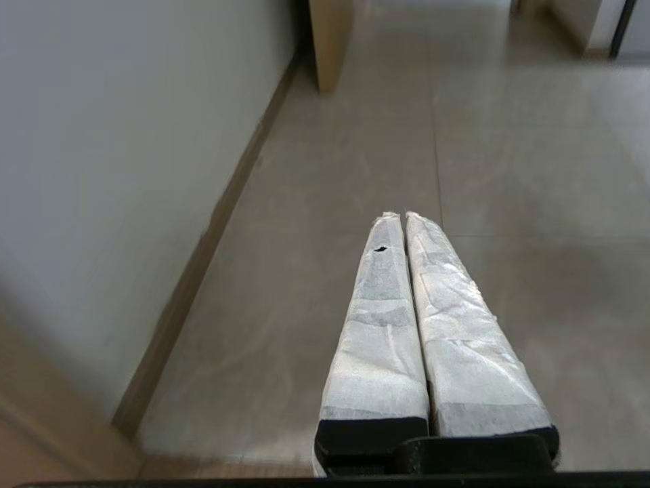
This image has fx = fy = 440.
### Which one is more in the foreground, the spot at pixel [38, 371] or the spot at pixel [527, 85]?
(A) the spot at pixel [38, 371]
(B) the spot at pixel [527, 85]
A

### Which one is more in the foreground, the spot at pixel [156, 214] or the spot at pixel [292, 114]?
(A) the spot at pixel [156, 214]
(B) the spot at pixel [292, 114]
A

### Which one is more in the foreground, the spot at pixel [45, 347] or the spot at pixel [275, 466]?
(A) the spot at pixel [45, 347]
(B) the spot at pixel [275, 466]
A

